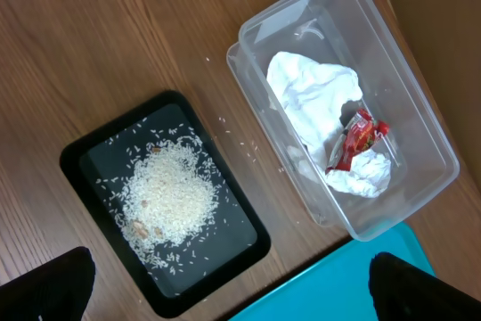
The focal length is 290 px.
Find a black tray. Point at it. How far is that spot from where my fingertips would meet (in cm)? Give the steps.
Where the fingertips would meet: pixel (231, 264), depth ≈ 9.5 cm
Black tray: pixel (94, 157), depth ≈ 40.8 cm
Ahead = object depth − fingertip depth = 40.8 − 9.5 = 31.3 cm
Right of the fingertips ≈ -19.7 cm
Down from the fingertips ≈ -4.0 cm
Total distance = √(ahead² + right² + down²) = √(31.3² + (-19.7)² + (-4.0)²) = 37.2 cm
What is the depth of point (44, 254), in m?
0.394
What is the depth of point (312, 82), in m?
0.434
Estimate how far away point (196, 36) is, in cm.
43.9
